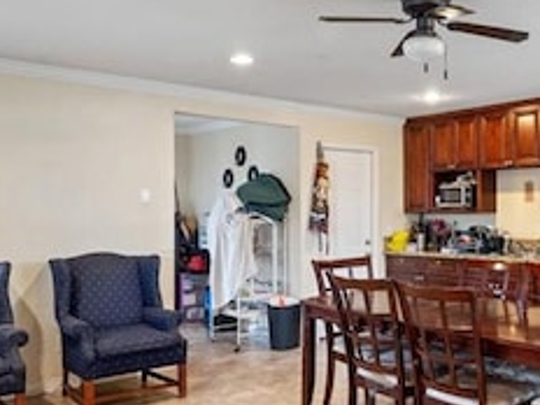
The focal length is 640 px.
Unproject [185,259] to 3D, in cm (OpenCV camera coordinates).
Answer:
(-94, 70, 779)

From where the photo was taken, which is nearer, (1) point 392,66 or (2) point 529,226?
(1) point 392,66

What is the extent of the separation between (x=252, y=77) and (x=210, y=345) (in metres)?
2.72

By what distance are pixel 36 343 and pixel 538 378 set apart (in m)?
3.50

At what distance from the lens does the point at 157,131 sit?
214 inches

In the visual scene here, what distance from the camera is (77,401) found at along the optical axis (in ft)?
14.9

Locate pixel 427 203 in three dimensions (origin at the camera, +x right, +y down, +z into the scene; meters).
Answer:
(1.77, 0.02, 6.92)

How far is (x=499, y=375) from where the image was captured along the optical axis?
311 centimetres

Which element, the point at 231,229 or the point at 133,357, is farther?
the point at 231,229

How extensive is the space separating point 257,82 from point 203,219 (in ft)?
11.5

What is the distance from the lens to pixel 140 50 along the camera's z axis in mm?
4405

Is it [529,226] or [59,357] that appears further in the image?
[529,226]

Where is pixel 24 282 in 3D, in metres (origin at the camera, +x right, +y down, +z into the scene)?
(-1.70, 0.59, 4.85)

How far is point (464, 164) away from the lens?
6455 millimetres

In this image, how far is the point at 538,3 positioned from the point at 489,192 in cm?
357

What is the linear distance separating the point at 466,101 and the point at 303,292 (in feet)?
8.16

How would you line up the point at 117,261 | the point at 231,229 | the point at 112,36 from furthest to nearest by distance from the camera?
the point at 231,229, the point at 117,261, the point at 112,36

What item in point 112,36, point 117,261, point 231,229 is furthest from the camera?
point 231,229

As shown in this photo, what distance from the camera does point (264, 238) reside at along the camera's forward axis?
6831 mm

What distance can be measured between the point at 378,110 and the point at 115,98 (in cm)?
273

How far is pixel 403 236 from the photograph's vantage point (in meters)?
6.93

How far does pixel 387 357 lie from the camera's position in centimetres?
374

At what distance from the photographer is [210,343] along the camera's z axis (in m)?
6.49
